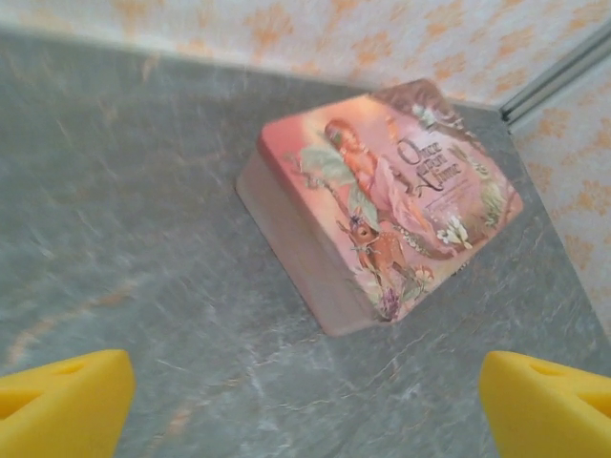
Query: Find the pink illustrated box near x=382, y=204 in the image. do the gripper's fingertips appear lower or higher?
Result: lower
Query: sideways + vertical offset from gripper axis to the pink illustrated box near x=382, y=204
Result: 62mm to the right, then 43mm down
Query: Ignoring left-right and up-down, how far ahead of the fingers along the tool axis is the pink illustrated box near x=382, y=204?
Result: approximately 217mm
